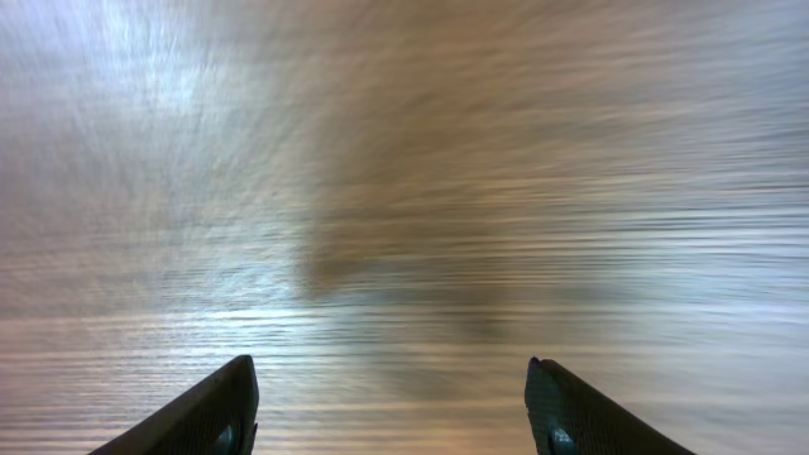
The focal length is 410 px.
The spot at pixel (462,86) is 0 millimetres above the work surface.
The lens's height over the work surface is 89 millimetres.
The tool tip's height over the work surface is 17 millimetres.
